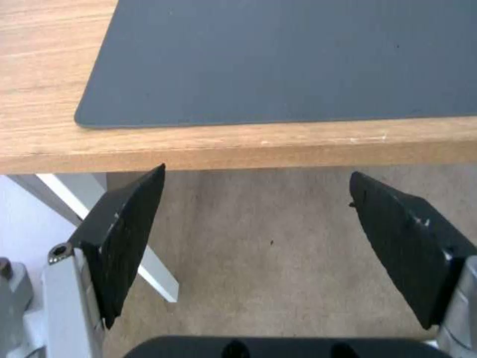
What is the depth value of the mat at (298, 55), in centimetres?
about 18.9 centimetres
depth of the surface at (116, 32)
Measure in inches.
about 8.9 inches
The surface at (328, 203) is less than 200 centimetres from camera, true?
yes
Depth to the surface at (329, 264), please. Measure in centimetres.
about 82.3 centimetres
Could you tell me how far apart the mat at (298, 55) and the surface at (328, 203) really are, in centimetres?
about 79.4 centimetres
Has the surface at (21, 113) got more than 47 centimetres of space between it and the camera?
no
